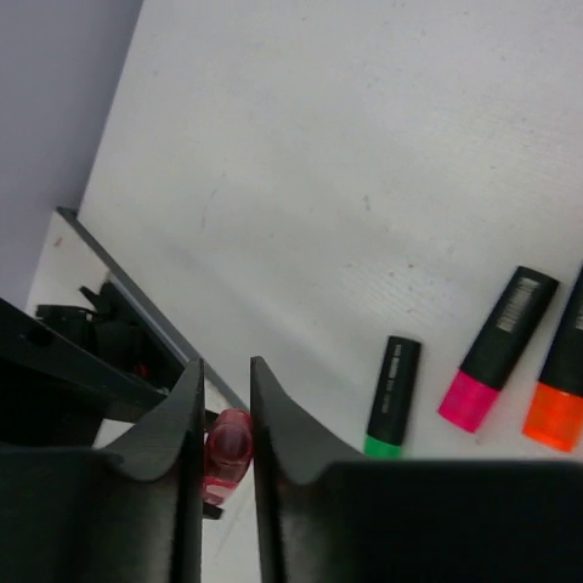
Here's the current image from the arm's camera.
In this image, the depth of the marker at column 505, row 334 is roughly 27.8 centimeters.
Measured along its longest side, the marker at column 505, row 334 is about 10.3 centimeters.
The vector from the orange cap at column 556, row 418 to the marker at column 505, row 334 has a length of 5.2 centimeters.
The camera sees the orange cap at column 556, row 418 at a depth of 25.7 centimeters.
